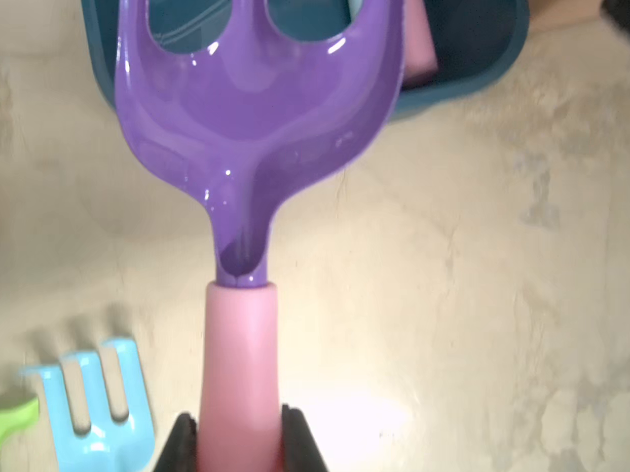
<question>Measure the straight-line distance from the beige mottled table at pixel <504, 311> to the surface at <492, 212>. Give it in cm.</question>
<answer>6.7 centimeters</answer>
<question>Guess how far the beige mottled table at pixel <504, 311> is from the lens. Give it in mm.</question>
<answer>280 millimeters</answer>
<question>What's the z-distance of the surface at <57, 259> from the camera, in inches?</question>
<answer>7.9 inches</answer>
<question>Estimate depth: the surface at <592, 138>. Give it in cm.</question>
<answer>31.3 centimeters</answer>
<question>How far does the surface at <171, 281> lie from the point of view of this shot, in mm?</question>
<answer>219 millimeters</answer>
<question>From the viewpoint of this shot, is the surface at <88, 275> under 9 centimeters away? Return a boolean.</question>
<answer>false</answer>
